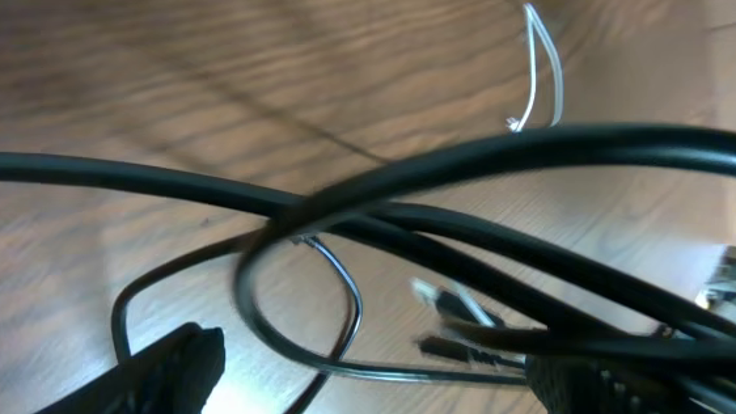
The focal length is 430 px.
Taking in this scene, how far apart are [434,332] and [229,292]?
154 mm

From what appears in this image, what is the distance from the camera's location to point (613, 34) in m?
0.46

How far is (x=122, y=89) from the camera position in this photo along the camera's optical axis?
18.4cm

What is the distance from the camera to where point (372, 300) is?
27.0cm

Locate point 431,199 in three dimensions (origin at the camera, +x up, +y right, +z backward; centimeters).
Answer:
(0.5, 4.5, -29.8)

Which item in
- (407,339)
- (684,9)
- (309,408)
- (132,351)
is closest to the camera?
(132,351)

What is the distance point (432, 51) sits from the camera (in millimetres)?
294

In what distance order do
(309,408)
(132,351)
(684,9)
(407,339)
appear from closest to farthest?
(132,351), (309,408), (407,339), (684,9)

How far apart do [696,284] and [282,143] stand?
74.1 centimetres

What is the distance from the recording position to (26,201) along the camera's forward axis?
16.6 cm

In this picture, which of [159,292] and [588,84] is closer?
[159,292]

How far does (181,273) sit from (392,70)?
0.17 meters

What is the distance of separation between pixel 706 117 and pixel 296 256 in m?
0.76

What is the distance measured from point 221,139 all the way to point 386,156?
105 millimetres

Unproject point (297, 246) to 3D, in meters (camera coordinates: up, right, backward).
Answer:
(-0.022, -0.039, -0.237)

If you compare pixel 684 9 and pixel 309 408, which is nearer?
pixel 309 408

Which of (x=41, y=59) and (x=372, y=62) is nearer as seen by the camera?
(x=41, y=59)

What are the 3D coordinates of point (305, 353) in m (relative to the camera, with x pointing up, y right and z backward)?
(-0.080, -0.034, -0.236)

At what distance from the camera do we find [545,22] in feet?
1.24

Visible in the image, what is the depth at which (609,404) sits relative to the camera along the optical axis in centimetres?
7.1

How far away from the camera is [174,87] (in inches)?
7.71

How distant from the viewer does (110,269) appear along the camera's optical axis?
18.4 centimetres

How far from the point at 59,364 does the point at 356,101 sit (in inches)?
7.57
